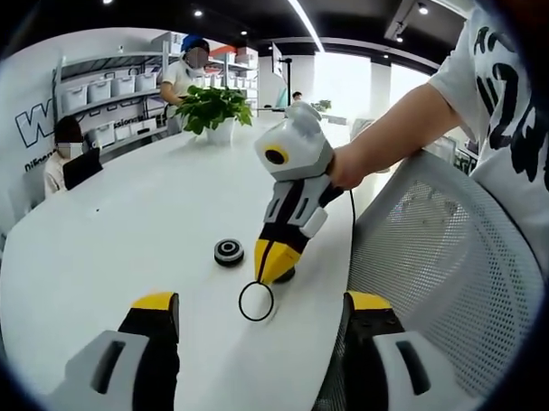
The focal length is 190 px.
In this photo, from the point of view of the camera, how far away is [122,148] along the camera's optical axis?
1934mm

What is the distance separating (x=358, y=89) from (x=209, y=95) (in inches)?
199.00

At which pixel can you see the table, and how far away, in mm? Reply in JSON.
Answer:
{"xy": [118, 223], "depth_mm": 323}

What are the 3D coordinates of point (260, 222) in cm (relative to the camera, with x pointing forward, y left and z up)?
(34.6, 2.5, -3.1)

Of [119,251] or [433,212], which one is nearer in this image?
[433,212]

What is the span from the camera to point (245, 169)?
568 mm

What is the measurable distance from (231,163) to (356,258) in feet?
1.569

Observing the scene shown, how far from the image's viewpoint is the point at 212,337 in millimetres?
165

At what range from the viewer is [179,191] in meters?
0.448

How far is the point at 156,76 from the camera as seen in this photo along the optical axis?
165.4 cm

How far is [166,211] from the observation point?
14.43 inches

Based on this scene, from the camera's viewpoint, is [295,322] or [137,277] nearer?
[295,322]

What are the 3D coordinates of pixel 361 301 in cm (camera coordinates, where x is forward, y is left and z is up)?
(9.1, -5.0, -5.4)

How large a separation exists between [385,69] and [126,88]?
5.748 meters

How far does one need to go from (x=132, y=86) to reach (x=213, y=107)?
176.5 cm

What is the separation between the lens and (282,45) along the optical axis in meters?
4.071

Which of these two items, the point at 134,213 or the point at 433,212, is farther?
the point at 134,213

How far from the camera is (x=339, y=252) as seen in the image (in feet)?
0.928

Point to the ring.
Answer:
[242, 303]
